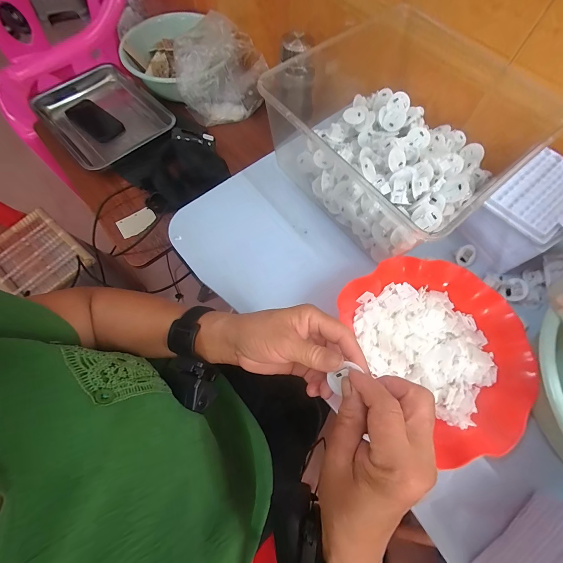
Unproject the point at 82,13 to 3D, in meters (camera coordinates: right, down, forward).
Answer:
(-1.085, -1.461, 1.522)

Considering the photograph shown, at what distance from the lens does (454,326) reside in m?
0.354

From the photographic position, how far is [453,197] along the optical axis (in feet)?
1.133

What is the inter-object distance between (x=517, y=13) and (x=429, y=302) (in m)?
0.384

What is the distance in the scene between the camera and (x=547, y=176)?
14.73 inches

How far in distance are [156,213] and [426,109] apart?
602 mm

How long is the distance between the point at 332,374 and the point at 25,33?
2.465 metres

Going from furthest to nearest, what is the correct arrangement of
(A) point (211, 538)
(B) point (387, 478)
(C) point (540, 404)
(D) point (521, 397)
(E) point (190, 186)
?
(E) point (190, 186)
(C) point (540, 404)
(D) point (521, 397)
(A) point (211, 538)
(B) point (387, 478)

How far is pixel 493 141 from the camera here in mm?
450

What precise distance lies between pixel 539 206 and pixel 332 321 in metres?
0.333

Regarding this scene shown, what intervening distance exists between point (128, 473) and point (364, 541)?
0.170 metres

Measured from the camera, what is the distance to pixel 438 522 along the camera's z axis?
31.9 centimetres

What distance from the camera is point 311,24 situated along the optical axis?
71.0 centimetres

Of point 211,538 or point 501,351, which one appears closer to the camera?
point 211,538

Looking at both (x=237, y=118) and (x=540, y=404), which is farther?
(x=237, y=118)

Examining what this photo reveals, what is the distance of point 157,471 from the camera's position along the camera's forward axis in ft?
0.746

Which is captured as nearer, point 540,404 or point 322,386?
point 322,386

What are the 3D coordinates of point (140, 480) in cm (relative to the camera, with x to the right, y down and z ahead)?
(-10.8, 15.2, 21.4)

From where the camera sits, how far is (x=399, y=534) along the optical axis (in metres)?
0.828

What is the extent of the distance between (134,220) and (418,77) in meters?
0.648

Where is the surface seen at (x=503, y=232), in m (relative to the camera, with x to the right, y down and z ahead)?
(0.310, -0.069, 0.390)

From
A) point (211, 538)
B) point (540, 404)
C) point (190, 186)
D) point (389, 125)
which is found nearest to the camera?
point (211, 538)

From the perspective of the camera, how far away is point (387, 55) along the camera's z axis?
1.663ft
